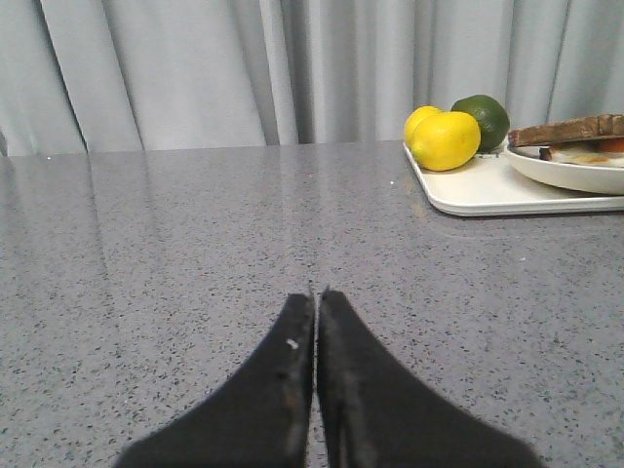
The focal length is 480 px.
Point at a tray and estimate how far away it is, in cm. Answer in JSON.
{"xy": [486, 187], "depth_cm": 47.1}
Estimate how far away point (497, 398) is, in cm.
21.6
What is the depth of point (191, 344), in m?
0.269
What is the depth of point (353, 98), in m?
0.719
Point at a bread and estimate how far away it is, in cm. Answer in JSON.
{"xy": [607, 126], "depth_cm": 40.5}
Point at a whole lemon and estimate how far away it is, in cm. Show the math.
Pixel: (447, 138)
Endpoints: (411, 140), (480, 140)
Size in the image = 480 - 411 = 69 px
Physical size: about 7.4 cm
Distance = focal length * physical size / size in the image = 480 * 7.4 / 69 = 51.5 cm
